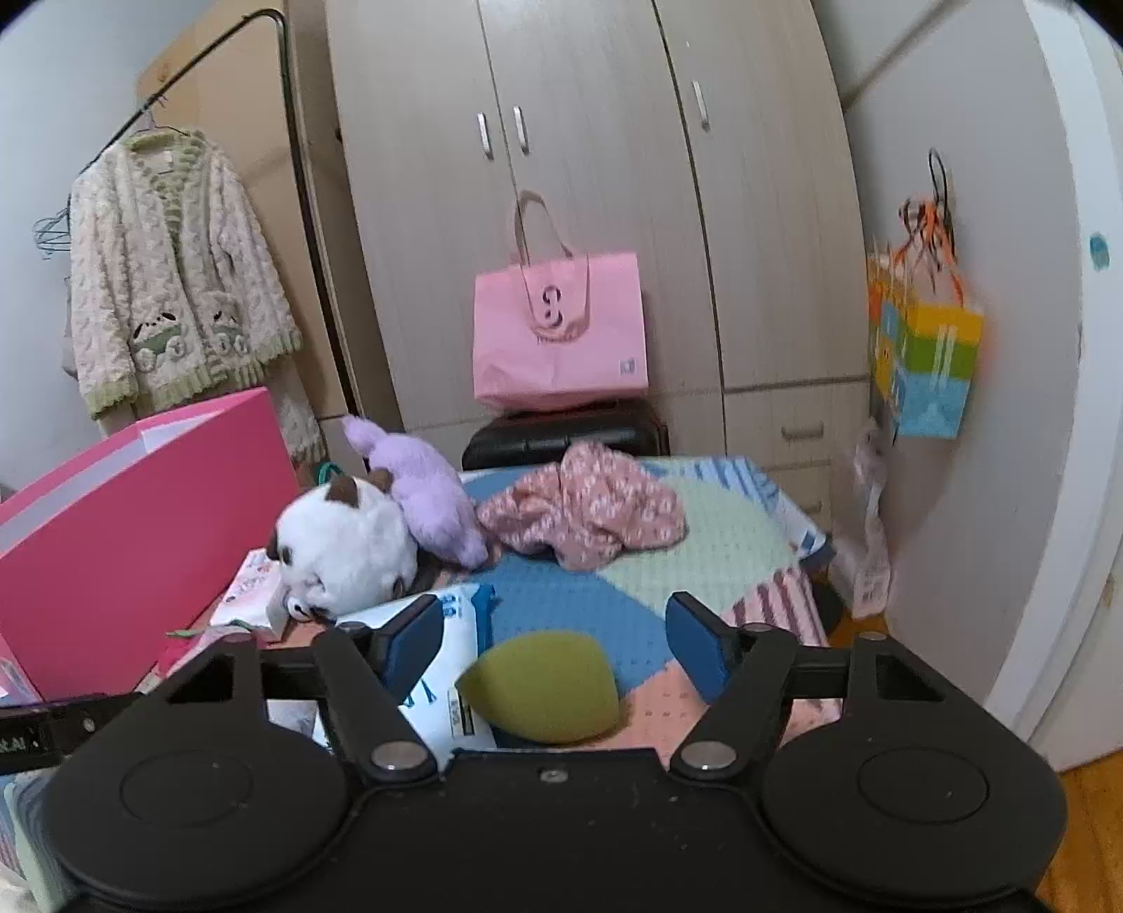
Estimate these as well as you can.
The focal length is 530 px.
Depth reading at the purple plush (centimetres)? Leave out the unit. 27.6
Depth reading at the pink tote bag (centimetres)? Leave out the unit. 90.6
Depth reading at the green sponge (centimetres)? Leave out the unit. 16.2
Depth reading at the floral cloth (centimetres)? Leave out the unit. 27.1
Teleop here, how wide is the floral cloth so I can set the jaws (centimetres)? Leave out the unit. 8.2
